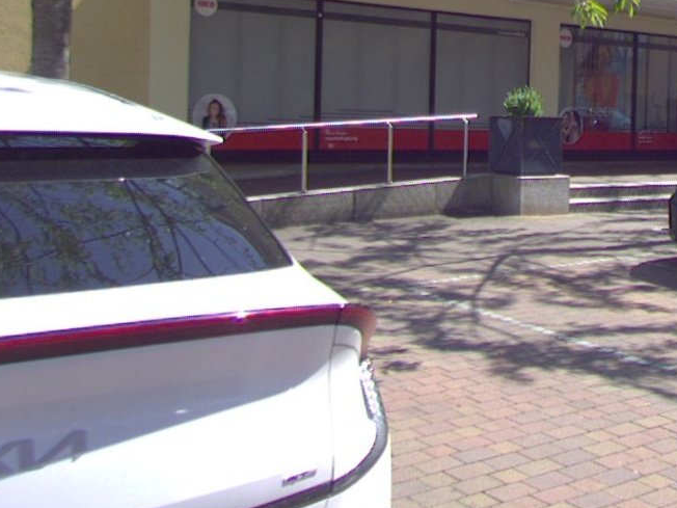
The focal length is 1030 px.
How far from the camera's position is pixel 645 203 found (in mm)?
13143

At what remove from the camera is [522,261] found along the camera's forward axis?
9.11 m

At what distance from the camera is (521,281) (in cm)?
816

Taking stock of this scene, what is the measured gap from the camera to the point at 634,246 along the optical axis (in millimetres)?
9808

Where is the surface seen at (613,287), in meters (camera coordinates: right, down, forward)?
(2.15, 0.27, 7.93)

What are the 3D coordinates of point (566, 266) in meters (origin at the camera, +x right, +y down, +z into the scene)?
(1.98, 0.13, 8.84)

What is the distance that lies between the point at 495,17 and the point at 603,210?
457 cm

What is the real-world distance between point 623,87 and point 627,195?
5.88 meters

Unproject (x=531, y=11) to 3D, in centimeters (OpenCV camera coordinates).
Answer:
(308, -373, 1611)

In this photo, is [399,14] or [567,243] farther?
[399,14]

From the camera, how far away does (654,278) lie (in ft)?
27.4

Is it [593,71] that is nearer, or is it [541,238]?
[541,238]

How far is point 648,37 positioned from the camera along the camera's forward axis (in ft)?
60.9

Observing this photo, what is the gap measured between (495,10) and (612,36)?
3516 millimetres

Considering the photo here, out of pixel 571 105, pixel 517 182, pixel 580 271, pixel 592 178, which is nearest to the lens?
pixel 580 271

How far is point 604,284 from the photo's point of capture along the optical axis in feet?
26.4

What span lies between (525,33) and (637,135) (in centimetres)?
311

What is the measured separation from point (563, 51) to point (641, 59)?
77.7 inches

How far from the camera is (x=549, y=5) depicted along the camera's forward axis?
1627 centimetres

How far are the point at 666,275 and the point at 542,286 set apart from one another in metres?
1.22

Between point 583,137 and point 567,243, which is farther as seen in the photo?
point 583,137

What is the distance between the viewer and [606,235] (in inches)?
409

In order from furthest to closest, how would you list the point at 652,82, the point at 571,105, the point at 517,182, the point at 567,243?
the point at 652,82 → the point at 571,105 → the point at 517,182 → the point at 567,243
